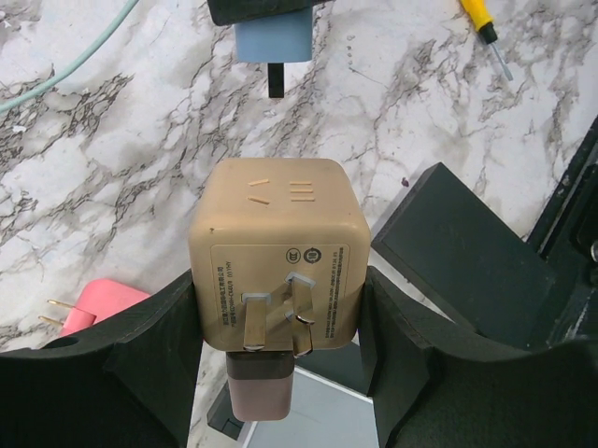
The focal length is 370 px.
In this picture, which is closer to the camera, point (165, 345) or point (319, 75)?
point (165, 345)

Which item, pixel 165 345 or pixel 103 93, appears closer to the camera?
pixel 165 345

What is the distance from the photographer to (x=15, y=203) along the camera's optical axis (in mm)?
260

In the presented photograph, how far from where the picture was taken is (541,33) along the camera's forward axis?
1.439 feet

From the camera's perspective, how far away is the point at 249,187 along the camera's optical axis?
0.12m

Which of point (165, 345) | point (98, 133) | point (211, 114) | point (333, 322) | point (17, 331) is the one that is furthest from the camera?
point (211, 114)

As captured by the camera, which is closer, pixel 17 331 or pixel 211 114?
pixel 17 331

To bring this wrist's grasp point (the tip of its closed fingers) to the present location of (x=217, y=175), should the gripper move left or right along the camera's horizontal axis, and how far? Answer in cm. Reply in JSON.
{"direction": "left", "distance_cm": 2.4}

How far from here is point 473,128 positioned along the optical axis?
38.4 cm

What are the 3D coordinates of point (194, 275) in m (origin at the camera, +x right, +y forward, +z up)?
(-0.034, 0.115, -0.015)

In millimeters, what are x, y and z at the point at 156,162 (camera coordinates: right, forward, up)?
(-116, 292, 53)

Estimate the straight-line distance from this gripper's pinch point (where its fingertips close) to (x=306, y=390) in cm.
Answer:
13.2

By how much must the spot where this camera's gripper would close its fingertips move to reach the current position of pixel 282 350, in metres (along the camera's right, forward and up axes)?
(0.000, -0.018, -0.025)

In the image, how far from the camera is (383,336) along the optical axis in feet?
0.35

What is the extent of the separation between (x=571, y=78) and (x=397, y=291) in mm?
482

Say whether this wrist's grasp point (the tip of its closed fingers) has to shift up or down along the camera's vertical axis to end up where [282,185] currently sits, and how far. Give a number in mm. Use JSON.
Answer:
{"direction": "up", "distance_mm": 34}

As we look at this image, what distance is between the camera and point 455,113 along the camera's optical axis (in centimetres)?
38.1

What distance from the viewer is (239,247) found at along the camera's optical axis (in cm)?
10.9

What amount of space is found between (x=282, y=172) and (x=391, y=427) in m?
0.09

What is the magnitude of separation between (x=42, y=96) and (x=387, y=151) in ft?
0.96

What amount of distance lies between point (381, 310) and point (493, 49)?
1.396 ft

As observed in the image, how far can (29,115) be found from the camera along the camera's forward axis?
0.27 metres

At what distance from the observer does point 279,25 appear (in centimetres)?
11.4

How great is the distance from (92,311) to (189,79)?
200 mm

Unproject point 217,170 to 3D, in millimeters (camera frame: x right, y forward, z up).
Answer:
(-32, 138, 22)

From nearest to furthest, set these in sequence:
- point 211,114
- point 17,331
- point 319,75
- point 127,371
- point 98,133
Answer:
point 127,371, point 17,331, point 98,133, point 211,114, point 319,75

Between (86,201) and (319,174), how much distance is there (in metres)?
0.22
